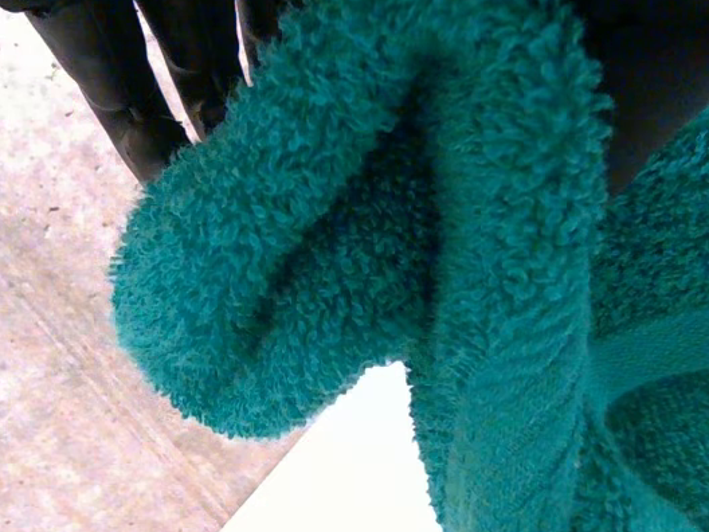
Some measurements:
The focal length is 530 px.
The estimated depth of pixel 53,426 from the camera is 550mm.
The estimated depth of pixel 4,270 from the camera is 517mm.
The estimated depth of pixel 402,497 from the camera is 509mm.
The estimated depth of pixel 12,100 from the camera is 487mm.
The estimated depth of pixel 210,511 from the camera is 635mm.
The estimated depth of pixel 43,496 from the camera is 534mm.
